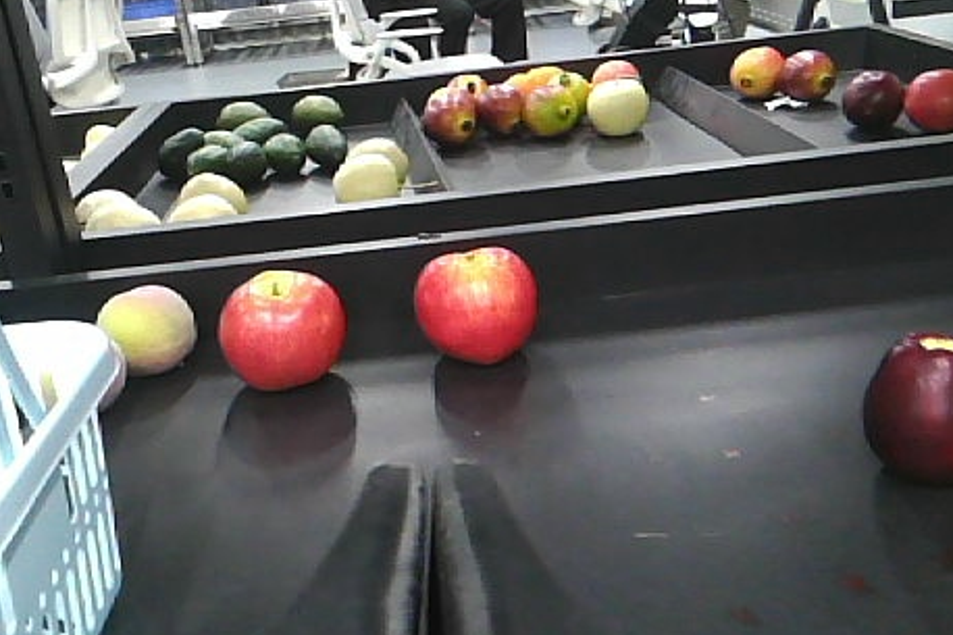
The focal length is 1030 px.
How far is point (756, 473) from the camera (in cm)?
62.3
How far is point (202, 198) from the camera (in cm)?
106.4
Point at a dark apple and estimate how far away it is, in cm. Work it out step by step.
Position in the image: (937, 402)
Opposite edges: (936, 334), (936, 484)
Apparent size = 484 - 334 = 150 px
True size ~ 8.3 cm
Distance from the camera = focal length * true size / apparent size = 1030 * 8.3 / 150 = 57.0 cm
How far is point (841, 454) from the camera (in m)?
0.63
